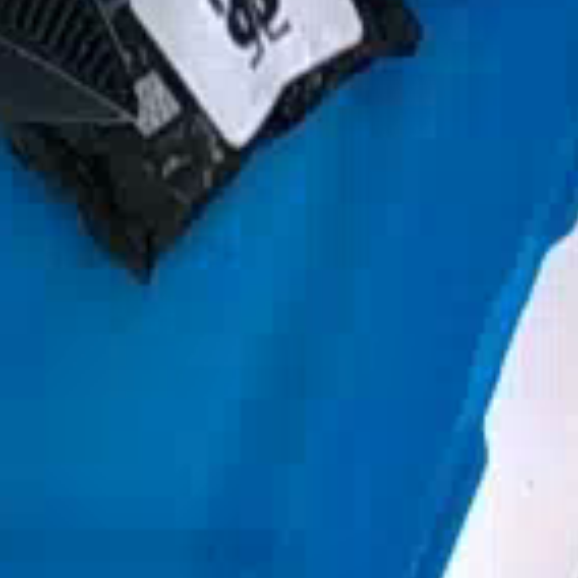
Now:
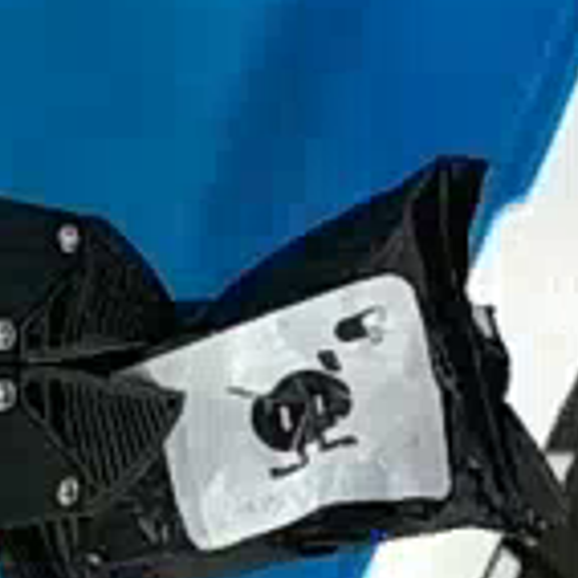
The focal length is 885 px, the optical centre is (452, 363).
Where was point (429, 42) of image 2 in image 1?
[484, 112]
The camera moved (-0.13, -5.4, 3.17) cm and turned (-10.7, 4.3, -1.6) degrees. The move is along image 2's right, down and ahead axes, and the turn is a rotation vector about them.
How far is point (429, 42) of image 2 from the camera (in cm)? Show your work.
In image 1: (484, 112)
Lens distortion: small
Corrected for the turn = (484, 112) rotated by (10.7, -4.3, 1.6) degrees = (427, -79)
Disparity in y = -79 − 42 = -121 px
Pixels from centre = -79 − 363 = -442 px
Depth = (focal length × move down − pixels from centre × move ahead) ÷ disparity = (885 × (-5.4) − (-442) × 3.17) ÷ (-121) = (-4779 − (-1401.14)) ÷ (-121) = -3377.86 ÷ (-121) = 27.9 cm
